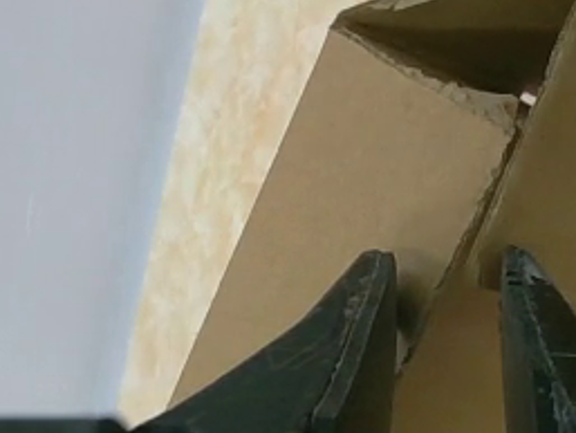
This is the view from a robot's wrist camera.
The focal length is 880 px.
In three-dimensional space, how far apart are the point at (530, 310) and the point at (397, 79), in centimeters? Best guess: 6.5 cm.
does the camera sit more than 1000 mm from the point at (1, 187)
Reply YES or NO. NO
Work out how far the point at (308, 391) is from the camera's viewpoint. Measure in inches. It's 3.5 in away.
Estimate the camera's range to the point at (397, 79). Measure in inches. About 6.4 in from the camera.
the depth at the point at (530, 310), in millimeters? 110 mm.
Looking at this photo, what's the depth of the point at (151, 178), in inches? 22.7 in from the camera.
